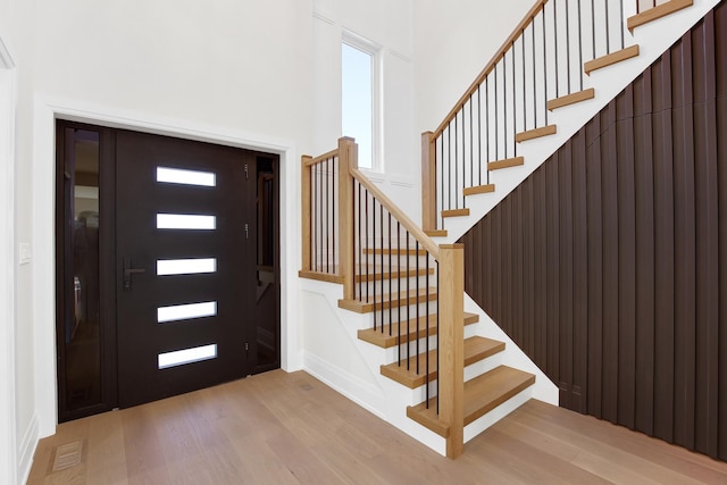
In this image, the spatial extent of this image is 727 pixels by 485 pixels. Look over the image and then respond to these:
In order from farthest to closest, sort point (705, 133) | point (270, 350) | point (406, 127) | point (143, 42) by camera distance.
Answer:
point (406, 127), point (270, 350), point (143, 42), point (705, 133)

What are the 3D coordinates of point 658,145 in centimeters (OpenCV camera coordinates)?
(182, -59, 204)

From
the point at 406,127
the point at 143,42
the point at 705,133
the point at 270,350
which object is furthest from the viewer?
the point at 406,127

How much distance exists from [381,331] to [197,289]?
5.15 ft

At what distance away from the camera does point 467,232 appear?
10.2ft

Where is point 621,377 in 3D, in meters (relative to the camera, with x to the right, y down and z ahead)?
(1.70, 0.89, 2.18)

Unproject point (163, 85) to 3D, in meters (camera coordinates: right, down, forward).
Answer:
(-1.51, -1.18, 2.49)

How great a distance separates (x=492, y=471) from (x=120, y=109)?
10.7ft

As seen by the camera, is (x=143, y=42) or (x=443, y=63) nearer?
(x=143, y=42)

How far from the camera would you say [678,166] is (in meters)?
1.96

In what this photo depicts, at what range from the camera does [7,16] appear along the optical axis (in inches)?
62.9

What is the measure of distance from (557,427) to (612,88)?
227cm

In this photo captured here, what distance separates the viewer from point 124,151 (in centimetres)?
245

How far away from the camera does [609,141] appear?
7.31ft

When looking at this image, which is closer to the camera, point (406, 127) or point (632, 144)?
point (632, 144)

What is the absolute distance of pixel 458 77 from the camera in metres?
4.24

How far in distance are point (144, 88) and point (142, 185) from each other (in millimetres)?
709

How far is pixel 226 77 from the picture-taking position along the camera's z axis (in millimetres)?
2795

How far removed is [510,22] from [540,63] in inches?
26.3

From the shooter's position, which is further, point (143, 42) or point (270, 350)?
point (270, 350)

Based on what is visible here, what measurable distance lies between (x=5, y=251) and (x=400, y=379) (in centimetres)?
218

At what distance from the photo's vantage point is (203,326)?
279cm

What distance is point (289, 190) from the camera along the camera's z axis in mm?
3145
